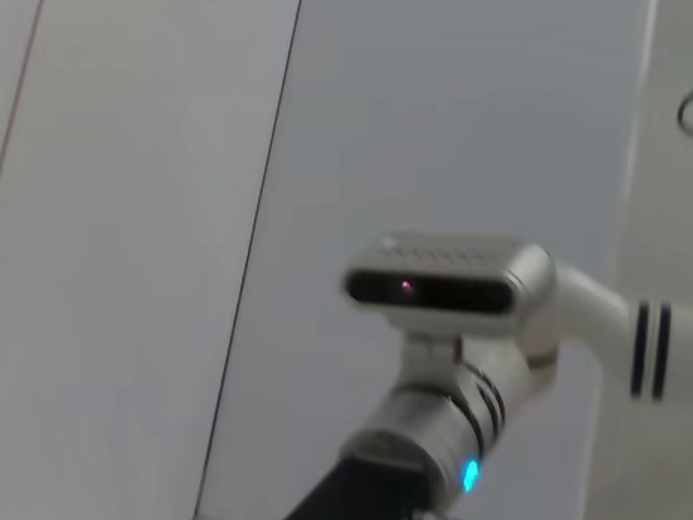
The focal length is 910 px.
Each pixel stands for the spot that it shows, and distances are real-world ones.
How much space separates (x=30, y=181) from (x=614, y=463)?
1338 millimetres

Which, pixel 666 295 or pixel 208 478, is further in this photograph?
pixel 666 295

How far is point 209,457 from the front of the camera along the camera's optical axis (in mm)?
922

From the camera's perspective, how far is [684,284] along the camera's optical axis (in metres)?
1.765

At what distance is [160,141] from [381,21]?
0.319 metres

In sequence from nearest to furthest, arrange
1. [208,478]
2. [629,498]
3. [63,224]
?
1. [63,224]
2. [208,478]
3. [629,498]

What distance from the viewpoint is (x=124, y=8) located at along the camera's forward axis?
748 millimetres

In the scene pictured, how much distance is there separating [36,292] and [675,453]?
135.8cm

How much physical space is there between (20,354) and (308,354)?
1.094 feet

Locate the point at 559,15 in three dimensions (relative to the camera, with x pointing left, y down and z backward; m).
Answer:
(-0.222, -0.255, -0.964)

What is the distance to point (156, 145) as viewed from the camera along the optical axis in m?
0.800

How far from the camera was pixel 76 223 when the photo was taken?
0.715 m

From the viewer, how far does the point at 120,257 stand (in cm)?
76.9

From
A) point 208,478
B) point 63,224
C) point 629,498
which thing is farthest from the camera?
point 629,498

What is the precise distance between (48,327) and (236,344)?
10.88 inches

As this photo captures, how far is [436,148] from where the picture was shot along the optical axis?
0.957 meters

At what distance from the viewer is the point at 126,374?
0.789m

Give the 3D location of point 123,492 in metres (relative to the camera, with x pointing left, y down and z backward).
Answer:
(0.197, 0.205, -0.801)

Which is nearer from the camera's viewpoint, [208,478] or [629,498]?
[208,478]

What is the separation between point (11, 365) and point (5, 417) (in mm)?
38

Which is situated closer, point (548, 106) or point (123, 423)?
point (123, 423)

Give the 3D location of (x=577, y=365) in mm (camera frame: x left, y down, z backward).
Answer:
(-224, 103, -891)

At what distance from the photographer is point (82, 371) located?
0.736m
